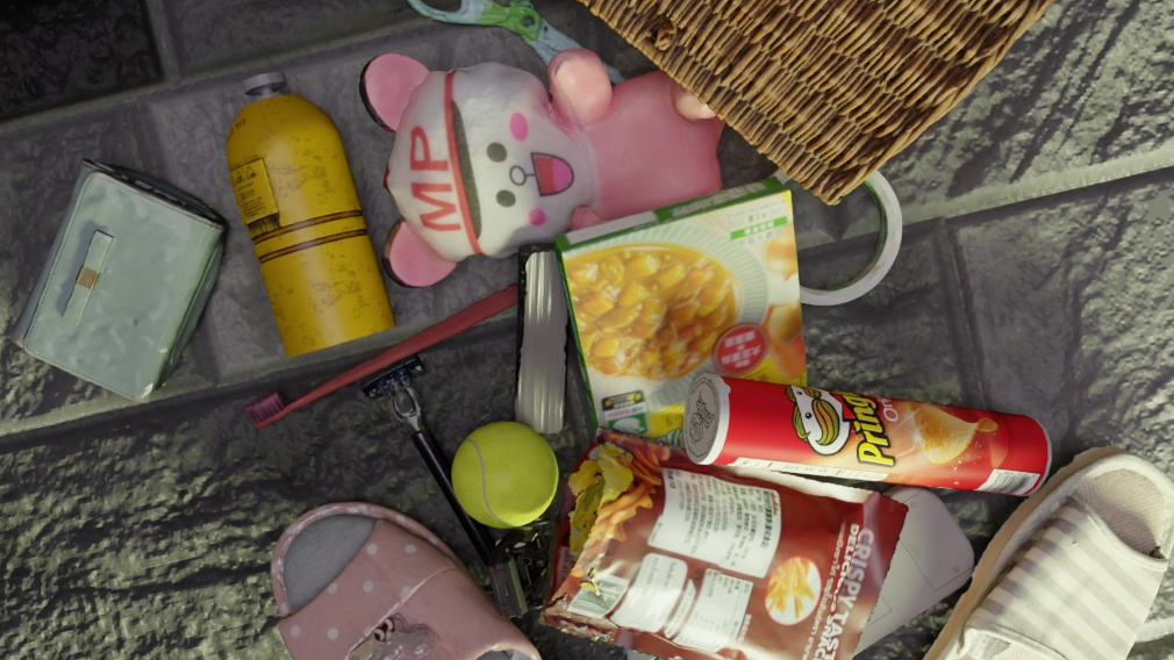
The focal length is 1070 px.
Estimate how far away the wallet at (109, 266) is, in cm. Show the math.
Opposite edges: (167, 184), (85, 381)
True span across the line of sight ≈ 13.2 cm
Span in pixels = √((167 − 85)² + (381 − 184)²) = 213 px
Depth = focal length × true span / span in pixels = 1070 × 13.2 / 213 = 66.3 cm
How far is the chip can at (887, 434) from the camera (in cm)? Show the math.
Opposite edges: (684, 416), (1050, 464)
True span across the line of sight ≈ 21.7 cm
Span in pixels = √((1050 − 684)² + (464 − 416)²) = 369 px
Depth = focal length × true span / span in pixels = 1070 × 21.7 / 369 = 62.9 cm
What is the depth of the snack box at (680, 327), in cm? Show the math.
Opposite edges: (572, 338), (799, 278)
True span across the line of sight ≈ 13.8 cm
Span in pixels = √((799 − 572)² + (338 − 278)²) = 235 px
Depth = focal length × true span / span in pixels = 1070 × 13.8 / 235 = 62.8 cm
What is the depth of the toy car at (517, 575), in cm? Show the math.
Opposite edges: (526, 526), (514, 619)
True span across the line of sight ≈ 5.7 cm
Span in pixels = √((526 − 514)² + (619 − 526)²) = 94 px
Depth = focal length × true span / span in pixels = 1070 × 5.7 / 94 = 64.9 cm
